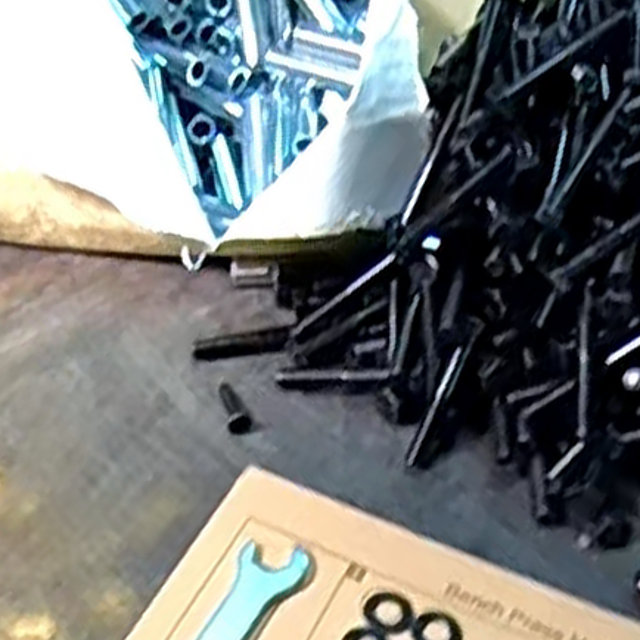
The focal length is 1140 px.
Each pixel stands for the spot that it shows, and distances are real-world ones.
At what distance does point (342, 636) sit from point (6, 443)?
0.590ft

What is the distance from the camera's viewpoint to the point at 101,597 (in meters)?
0.453

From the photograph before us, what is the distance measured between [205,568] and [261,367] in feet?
0.413

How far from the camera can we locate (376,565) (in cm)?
46.9

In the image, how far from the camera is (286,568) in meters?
0.463

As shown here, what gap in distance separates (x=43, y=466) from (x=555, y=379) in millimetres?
229

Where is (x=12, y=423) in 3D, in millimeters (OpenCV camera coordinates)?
(-142, 48, 522)

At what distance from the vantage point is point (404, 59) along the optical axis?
0.522 metres

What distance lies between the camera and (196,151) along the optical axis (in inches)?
24.86

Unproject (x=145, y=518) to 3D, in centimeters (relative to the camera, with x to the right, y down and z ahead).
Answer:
(-7.4, 8.5, 48.4)

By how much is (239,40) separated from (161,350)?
0.192 meters

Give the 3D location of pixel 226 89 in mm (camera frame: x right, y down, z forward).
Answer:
(-52, -128, 634)

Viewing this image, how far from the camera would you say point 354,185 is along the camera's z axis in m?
0.523

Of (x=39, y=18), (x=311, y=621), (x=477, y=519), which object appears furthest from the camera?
(x=39, y=18)

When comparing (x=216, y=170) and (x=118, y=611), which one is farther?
(x=216, y=170)

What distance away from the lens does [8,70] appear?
2.042ft

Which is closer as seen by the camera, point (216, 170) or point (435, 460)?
point (435, 460)

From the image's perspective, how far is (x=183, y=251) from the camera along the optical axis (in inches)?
22.72

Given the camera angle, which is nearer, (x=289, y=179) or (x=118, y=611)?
(x=118, y=611)

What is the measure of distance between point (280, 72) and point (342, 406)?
201 mm

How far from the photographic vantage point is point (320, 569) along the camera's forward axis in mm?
464

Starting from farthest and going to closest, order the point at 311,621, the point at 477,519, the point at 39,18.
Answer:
the point at 39,18 > the point at 477,519 > the point at 311,621

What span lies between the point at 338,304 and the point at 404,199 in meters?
0.059
